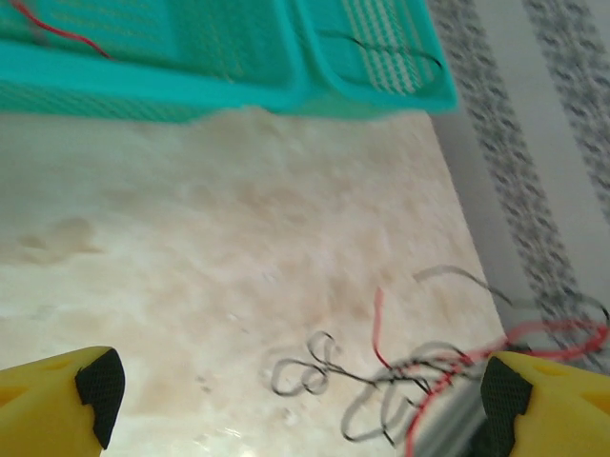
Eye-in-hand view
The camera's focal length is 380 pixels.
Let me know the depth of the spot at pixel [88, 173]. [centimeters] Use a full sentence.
The spot at pixel [88, 173] is at a depth of 25.1 cm.
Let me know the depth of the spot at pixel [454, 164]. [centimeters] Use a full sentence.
The spot at pixel [454, 164] is at a depth of 70.7 cm.
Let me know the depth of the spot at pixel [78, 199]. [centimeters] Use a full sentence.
The spot at pixel [78, 199] is at a depth of 24.3 cm.
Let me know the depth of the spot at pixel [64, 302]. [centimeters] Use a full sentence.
The spot at pixel [64, 302] is at a depth of 22.3 cm.
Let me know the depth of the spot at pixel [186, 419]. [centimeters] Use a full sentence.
The spot at pixel [186, 419] is at a depth of 25.1 cm.
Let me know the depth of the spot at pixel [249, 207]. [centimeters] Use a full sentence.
The spot at pixel [249, 207] is at a depth of 33.5 cm.
